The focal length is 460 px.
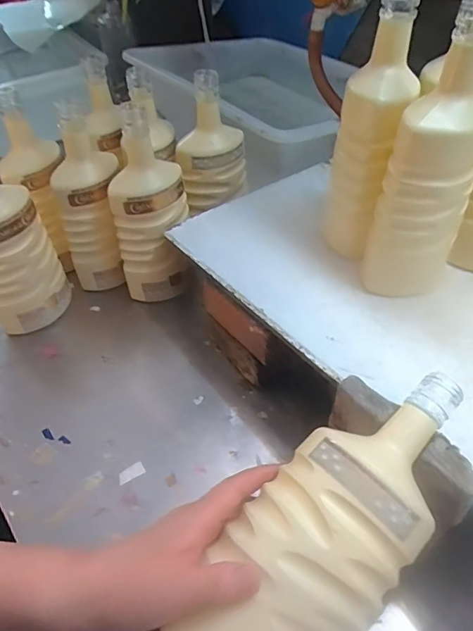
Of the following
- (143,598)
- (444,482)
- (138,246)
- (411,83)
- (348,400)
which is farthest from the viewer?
(138,246)

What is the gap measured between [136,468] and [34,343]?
0.758 ft

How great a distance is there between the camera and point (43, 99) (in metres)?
0.707

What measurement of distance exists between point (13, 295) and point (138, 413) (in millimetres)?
206

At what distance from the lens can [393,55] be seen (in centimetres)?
42.5

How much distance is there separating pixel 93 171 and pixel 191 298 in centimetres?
20.5

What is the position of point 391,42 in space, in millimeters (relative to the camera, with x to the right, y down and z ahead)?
(140, -246, 417)

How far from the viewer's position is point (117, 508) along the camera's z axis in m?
0.451

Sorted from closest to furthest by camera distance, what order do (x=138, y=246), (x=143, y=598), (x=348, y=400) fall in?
(x=143, y=598), (x=348, y=400), (x=138, y=246)

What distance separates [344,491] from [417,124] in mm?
289

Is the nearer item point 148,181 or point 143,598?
point 143,598

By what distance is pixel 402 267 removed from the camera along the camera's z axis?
45.1 cm

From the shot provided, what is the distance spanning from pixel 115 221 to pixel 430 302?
1.202ft

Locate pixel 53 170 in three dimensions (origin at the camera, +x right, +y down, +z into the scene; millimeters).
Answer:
(-217, -171, 547)

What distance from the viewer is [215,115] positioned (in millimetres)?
572

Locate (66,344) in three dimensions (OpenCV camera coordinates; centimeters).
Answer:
(-21.6, 3.7, 58.8)

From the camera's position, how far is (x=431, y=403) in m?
0.335

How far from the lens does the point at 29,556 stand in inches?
12.37

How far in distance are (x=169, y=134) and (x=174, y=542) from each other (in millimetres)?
491

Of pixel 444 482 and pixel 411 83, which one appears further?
pixel 411 83

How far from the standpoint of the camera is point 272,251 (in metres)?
0.541

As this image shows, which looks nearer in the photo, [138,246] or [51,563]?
[51,563]

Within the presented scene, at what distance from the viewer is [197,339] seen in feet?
1.987
